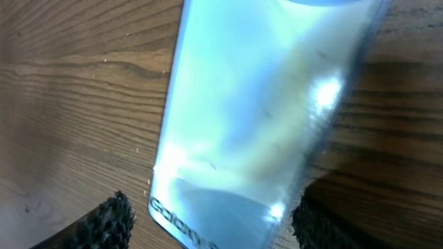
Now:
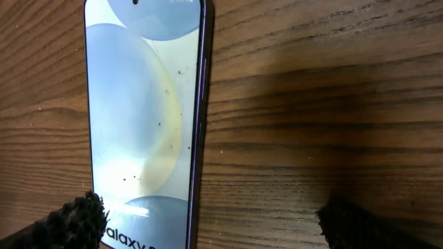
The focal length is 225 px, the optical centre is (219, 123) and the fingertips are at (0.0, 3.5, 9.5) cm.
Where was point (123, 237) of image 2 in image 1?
[179, 222]
